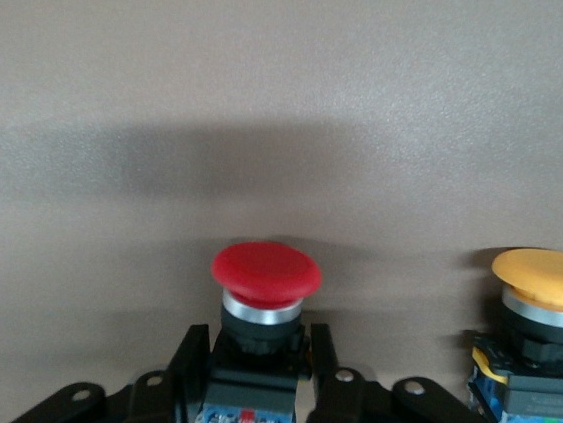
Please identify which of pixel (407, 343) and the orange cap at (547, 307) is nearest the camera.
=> orange cap at (547, 307)
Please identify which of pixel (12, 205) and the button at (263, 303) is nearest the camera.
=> button at (263, 303)
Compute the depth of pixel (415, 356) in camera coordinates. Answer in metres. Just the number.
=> 0.161
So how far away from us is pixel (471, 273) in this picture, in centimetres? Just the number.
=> 15.2
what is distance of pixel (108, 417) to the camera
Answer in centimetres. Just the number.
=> 10.7
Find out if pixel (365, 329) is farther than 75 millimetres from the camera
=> yep
